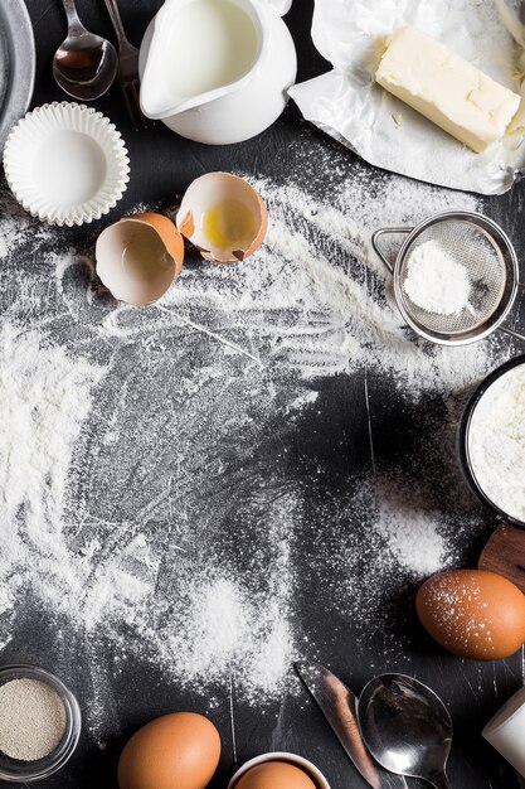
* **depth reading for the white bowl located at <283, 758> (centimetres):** 71
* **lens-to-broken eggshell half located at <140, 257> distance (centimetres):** 73
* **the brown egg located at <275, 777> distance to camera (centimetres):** 69
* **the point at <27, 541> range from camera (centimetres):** 74
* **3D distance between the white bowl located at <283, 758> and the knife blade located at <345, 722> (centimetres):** 4
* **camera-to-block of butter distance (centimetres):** 71
